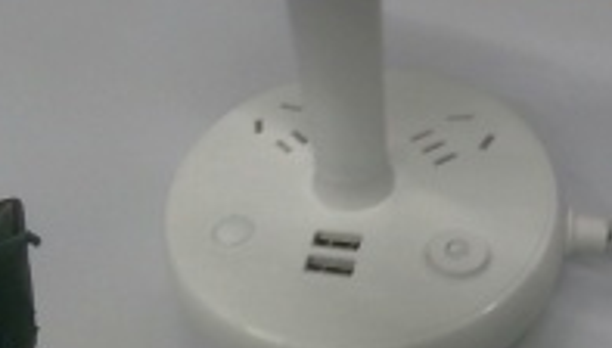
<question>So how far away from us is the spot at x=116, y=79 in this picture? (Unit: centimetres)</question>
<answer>30.7 centimeters.</answer>
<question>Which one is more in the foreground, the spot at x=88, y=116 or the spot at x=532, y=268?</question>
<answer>The spot at x=532, y=268.</answer>
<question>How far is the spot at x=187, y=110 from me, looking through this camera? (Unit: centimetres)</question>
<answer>28.4 centimeters.</answer>
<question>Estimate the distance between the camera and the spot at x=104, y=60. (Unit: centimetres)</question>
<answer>31.9 centimeters.</answer>
